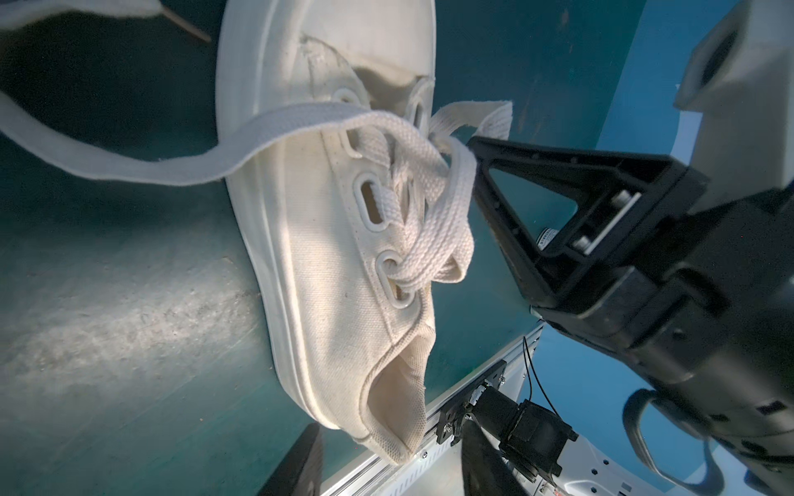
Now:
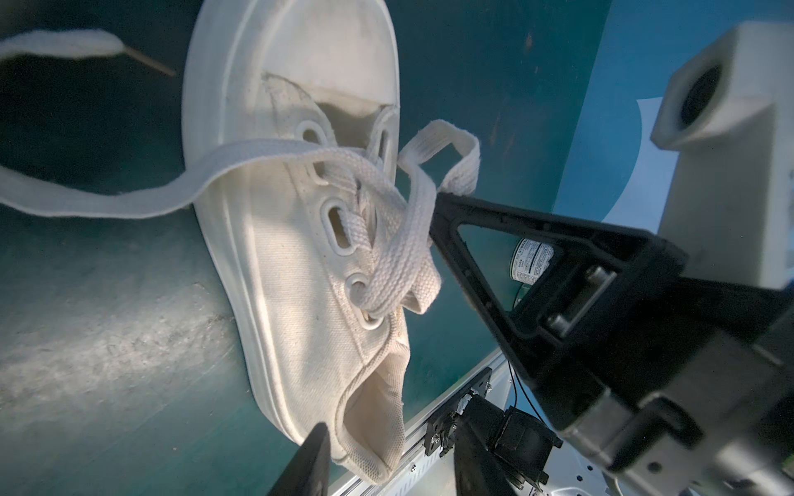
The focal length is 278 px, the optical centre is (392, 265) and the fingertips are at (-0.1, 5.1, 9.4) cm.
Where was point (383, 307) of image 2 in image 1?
[418, 285]
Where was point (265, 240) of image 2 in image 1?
[296, 213]
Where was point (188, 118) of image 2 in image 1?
[223, 84]
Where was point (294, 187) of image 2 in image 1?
[328, 159]
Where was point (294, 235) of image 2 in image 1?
[326, 209]
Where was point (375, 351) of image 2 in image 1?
[405, 331]
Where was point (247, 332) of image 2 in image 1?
[274, 308]
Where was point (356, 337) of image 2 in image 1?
[386, 315]
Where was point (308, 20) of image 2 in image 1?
out of view
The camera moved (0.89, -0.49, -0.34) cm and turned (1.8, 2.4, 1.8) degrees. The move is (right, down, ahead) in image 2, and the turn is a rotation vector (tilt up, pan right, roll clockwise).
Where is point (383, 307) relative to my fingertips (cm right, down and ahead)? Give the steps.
Same point in image 1: (418, 285)
Lens distortion: small
With the camera's turn undone = (418, 285) rotated by (-1.8, -2.4, -1.8) degrees = (407, 293)
Parallax in x = 407 - 383 = 24 px
Pixels from centre = 407 - 392 = 15 px
Depth = (focal length * move right - pixels from centre * move ahead) / parallax = (278 * 0.89 - 15 * (-0.34)) / 24 = (247.42 - (-5.1)) / 24 = 252.52 / 24 = 10.5 cm
Right of the camera = (x - centre x) * depth / focal length = (383 - 392) * 10.5 / 278 = -0.3 cm
Down from the camera = (y - centre y) * depth / focal length = (307 - 265) * 10.5 / 278 = 1.6 cm
Offset = (right, down, depth) - fingertips = (-0.3, 1.6, 10.5) - (-0.1, 5.1, 9.4) = (-0.2, -3.5, 1.1) cm
Would the fingertips close on that exact spot? no
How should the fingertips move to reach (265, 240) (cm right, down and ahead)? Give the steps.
Same point in image 1: (296, 213)
Lens distortion: small
With the camera's turn undone = (296, 213) rotated by (-1.8, -2.4, -1.8) degrees = (282, 224)
Parallax in x = 282 - 265 = 17 px
Pixels from centre = 282 - 392 = -110 px
Depth = (focal length * move right - pixels from centre * move ahead) / parallax = (278 * 0.89 - (-110) * (-0.34)) / 17 = (247.42 - 37.4) / 17 = 210.02 / 17 = 12.4 cm
Right of the camera = (x - centre x) * depth / focal length = (265 - 392) * 12.4 / 278 = -5.7 cm
Down from the camera = (y - centre y) * depth / focal length = (240 - 265) * 12.4 / 278 = -1.1 cm
Offset = (right, down, depth) - fingertips = (-5.7, -1.1, 12.4) - (-0.1, 5.1, 9.4) = (-5.6, -6.2, 3.0) cm
Would the fingertips close on that exact spot? no
